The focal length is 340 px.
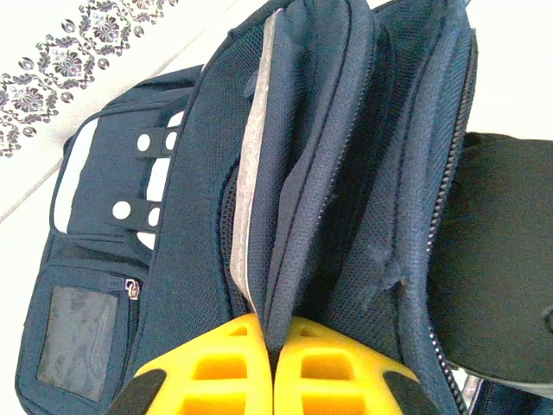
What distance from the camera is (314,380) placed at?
0.061m

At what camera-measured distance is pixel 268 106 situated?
3.35 inches

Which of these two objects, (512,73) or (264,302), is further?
(512,73)

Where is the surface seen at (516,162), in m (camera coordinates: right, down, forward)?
(0.060, -0.012, 0.082)

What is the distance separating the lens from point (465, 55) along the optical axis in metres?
0.073

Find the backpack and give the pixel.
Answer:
(346,173)

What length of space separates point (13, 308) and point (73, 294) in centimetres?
13.9

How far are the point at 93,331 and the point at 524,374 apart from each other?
1.002 feet

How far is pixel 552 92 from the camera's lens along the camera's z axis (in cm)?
33.6

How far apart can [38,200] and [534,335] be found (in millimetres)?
496

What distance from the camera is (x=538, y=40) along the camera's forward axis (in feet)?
1.169

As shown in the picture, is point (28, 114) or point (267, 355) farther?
point (28, 114)

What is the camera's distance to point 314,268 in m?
0.086

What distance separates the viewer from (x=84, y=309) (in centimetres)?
29.7

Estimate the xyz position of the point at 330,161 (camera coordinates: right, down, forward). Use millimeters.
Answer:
(12, -10, 69)

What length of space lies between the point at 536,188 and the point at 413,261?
0.037 metres

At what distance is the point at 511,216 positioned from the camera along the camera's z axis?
7.9cm

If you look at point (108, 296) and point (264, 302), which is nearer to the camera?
point (264, 302)
